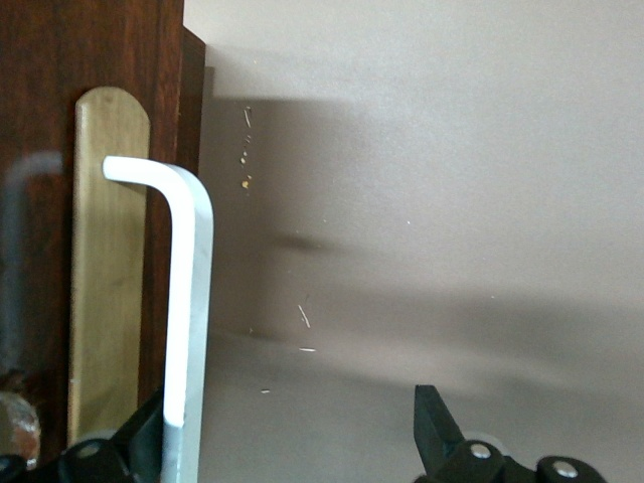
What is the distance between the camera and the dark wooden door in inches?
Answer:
About 4.6 inches.
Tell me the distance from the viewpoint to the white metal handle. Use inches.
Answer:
About 4.5 inches.
